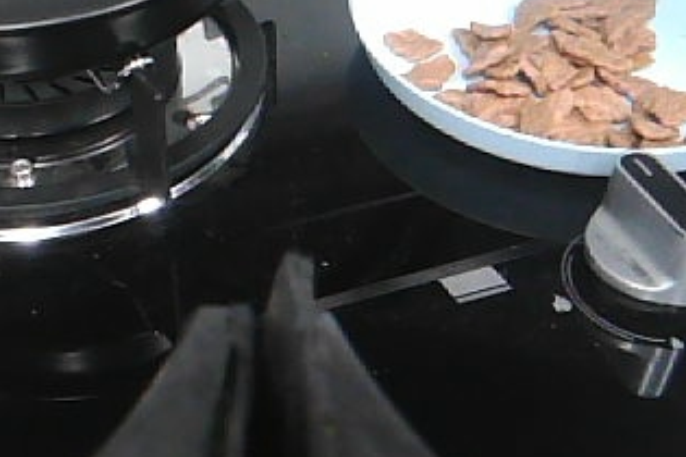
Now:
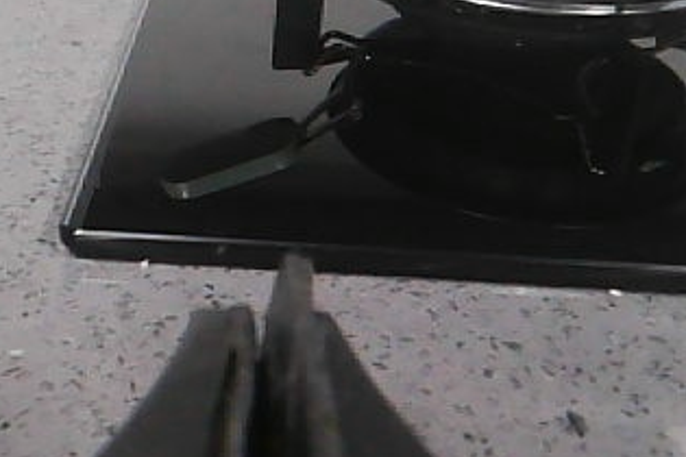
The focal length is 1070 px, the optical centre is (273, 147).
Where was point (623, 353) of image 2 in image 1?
out of view
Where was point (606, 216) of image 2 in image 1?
out of view
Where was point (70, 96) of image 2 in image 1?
out of view
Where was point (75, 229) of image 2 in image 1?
out of view
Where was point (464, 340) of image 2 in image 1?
out of view
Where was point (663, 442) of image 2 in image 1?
out of view
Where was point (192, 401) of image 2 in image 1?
on the gripper
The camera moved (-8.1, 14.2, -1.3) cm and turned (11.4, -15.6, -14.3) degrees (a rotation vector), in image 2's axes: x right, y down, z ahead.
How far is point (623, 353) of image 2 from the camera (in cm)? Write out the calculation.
Match in image 1: out of view, so can't triangulate
Depth ≈ 22.2 cm
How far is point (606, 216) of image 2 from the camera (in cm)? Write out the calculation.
Match in image 1: out of view, so can't triangulate
Depth ≈ 26.1 cm
